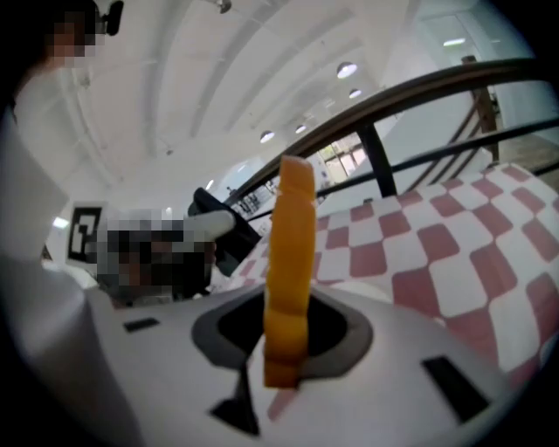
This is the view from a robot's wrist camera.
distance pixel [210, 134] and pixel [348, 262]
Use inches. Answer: 205.7 in
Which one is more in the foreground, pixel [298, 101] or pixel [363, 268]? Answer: pixel [363, 268]
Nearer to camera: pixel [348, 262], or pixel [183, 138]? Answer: pixel [348, 262]
